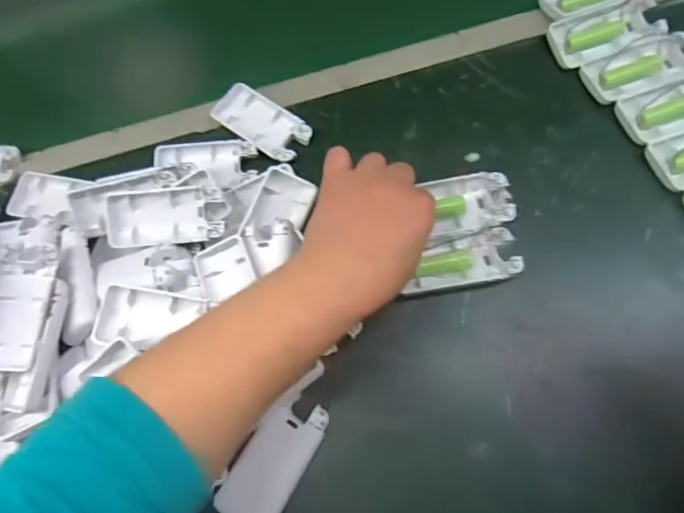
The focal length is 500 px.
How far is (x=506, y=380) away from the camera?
391 mm

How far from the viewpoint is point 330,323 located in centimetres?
29.3

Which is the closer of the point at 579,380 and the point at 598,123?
the point at 579,380

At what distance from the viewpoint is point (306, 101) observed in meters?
0.463

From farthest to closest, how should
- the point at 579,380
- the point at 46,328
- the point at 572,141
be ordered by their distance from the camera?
the point at 572,141
the point at 579,380
the point at 46,328

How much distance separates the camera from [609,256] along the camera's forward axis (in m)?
0.414

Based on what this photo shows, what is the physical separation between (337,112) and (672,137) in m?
0.275

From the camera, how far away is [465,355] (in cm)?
39.5

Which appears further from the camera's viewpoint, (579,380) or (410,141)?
(410,141)

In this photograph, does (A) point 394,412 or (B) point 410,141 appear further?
(B) point 410,141

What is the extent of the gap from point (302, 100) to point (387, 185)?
17.1 cm

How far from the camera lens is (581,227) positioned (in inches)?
16.58

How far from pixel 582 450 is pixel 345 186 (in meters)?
0.243

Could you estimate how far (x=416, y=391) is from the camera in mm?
392

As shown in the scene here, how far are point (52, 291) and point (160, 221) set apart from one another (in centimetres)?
9.6

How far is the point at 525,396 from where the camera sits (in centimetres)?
38.9

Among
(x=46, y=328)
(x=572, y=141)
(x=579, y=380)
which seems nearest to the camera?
(x=46, y=328)

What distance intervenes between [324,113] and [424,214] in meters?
0.176

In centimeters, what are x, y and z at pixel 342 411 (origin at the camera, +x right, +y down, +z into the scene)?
(-0.2, 11.4, 39.3)

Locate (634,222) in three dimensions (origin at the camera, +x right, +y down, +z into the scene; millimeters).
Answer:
(228, -29, 418)

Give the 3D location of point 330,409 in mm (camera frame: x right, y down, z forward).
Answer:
(-11, 114, 394)

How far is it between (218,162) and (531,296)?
0.937 ft

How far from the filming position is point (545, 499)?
0.366 m
